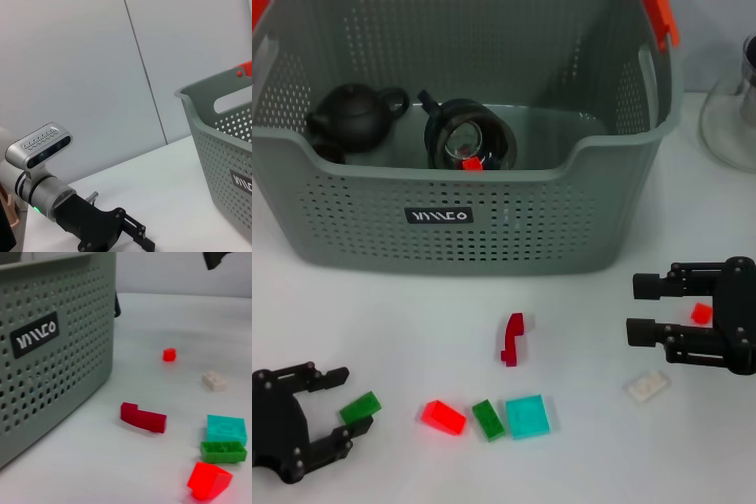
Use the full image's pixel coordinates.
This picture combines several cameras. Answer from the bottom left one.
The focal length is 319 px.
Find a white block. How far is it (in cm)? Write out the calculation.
Position in the image: (214, 380)
Edges: (203, 373), (224, 389)
Apparent size = sqrt((224 - 203)^2 + (389 - 373)^2) = 26 px
Physical size: about 3.3 cm
Depth = focal length * physical size / apparent size = 319 * 3.3 / 26 = 40.5 cm
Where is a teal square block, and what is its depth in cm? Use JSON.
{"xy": [226, 429], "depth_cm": 28.7}
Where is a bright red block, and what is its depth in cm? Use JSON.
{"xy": [209, 480], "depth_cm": 22.3}
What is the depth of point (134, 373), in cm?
43.5
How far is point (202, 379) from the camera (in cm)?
40.0
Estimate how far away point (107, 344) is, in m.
0.38
